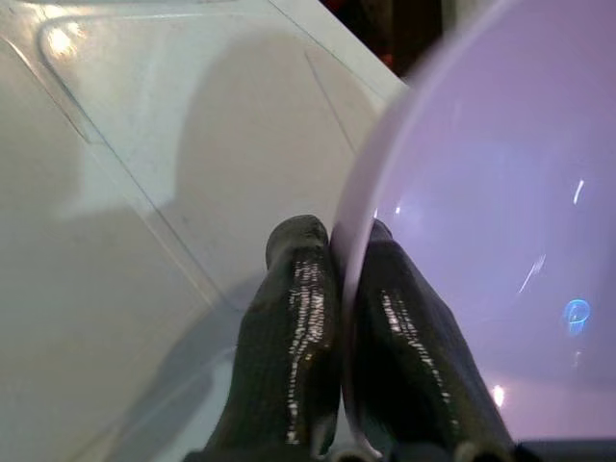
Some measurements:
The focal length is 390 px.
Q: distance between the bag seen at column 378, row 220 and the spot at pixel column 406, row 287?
Not in view
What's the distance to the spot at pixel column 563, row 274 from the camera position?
0.137 metres
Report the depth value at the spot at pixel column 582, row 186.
0.132 metres
